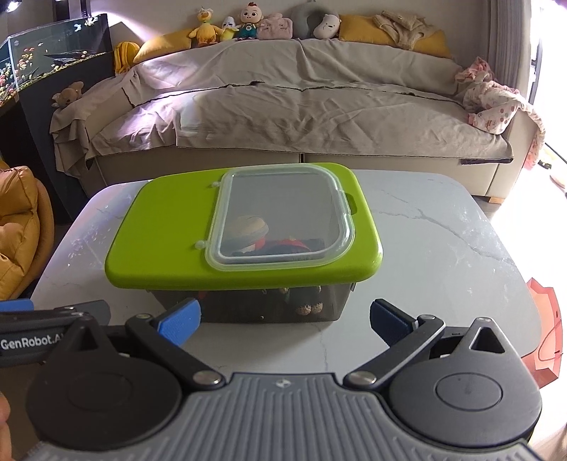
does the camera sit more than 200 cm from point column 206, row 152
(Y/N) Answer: N.
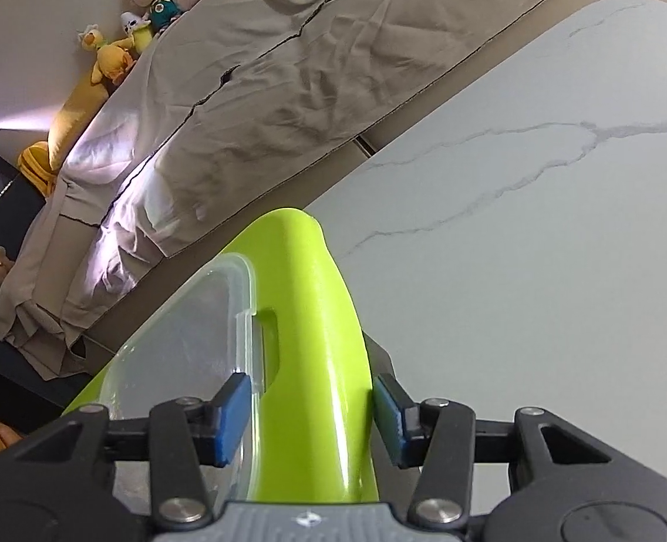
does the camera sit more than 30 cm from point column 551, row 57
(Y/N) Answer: Y.
